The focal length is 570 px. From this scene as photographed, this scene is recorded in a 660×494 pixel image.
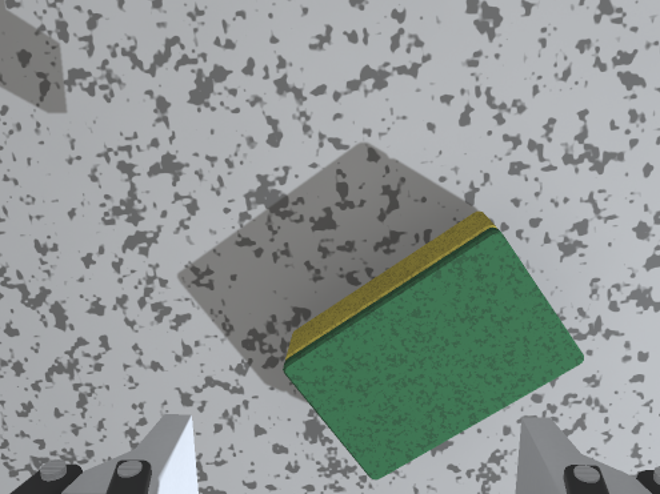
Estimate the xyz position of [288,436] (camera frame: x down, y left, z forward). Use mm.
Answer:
(84, 18, 253)

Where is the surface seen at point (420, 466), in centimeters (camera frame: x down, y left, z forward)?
(9.8, -4.0, 25.4)

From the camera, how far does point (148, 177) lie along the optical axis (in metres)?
0.223

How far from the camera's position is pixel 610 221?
21.8 centimetres

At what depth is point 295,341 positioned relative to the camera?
0.732 ft

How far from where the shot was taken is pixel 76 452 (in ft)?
0.858

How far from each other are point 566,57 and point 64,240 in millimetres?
205

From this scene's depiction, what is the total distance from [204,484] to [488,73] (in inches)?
8.46

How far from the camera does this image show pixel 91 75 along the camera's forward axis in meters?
0.213

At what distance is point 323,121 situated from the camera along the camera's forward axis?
0.699ft

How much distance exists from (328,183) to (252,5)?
6.9 cm

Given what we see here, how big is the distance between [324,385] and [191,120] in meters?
0.111

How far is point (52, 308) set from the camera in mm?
241

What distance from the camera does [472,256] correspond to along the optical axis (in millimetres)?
192

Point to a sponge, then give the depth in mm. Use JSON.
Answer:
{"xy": [430, 348], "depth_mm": 202}
